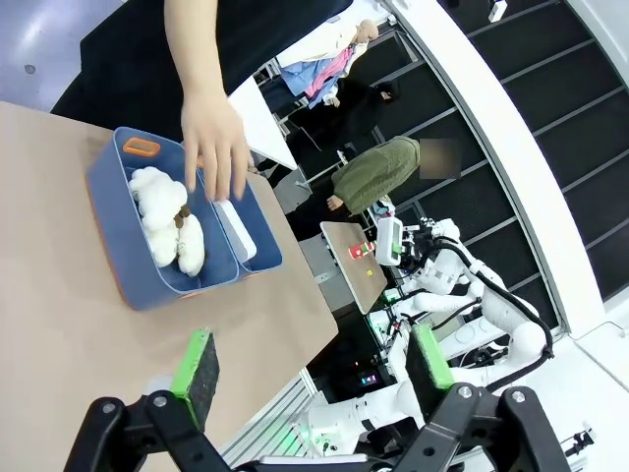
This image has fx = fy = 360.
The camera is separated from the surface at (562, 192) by 135 inches.
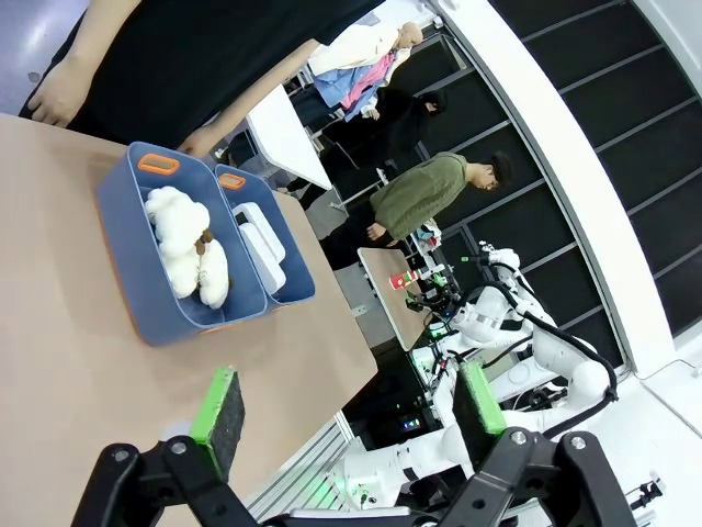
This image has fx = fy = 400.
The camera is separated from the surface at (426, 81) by 164 inches.
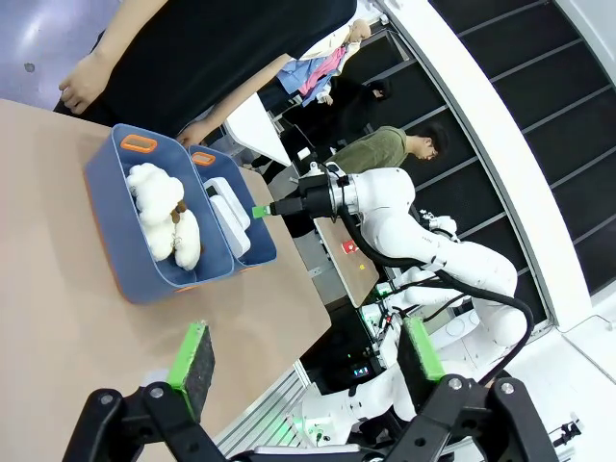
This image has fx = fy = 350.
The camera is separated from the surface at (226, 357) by 24 inches.
